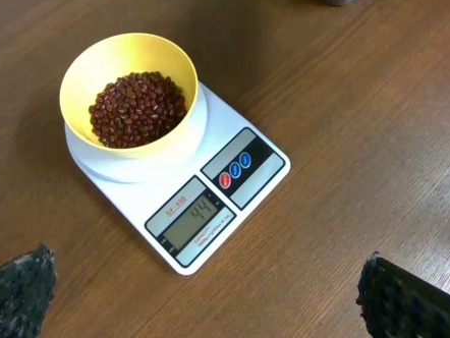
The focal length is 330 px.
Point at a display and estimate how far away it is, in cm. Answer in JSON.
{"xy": [202, 211], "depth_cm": 30.9}
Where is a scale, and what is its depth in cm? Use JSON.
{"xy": [185, 193], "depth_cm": 31.2}
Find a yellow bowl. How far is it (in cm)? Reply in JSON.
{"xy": [135, 52], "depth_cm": 32.1}
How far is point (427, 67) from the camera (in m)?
0.391
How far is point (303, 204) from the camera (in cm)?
32.8
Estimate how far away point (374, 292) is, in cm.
9.2
